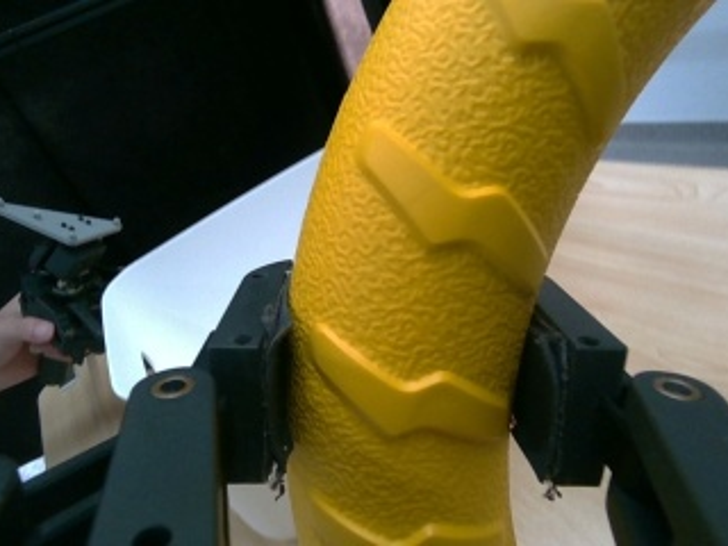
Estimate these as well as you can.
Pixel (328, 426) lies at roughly 0.07 m from the camera.
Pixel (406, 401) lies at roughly 0.07 m from the camera.
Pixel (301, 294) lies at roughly 0.08 m from the camera.
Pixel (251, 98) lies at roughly 1.36 m from the camera.
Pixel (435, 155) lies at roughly 0.06 m from the camera.
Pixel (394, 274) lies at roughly 0.07 m from the camera.
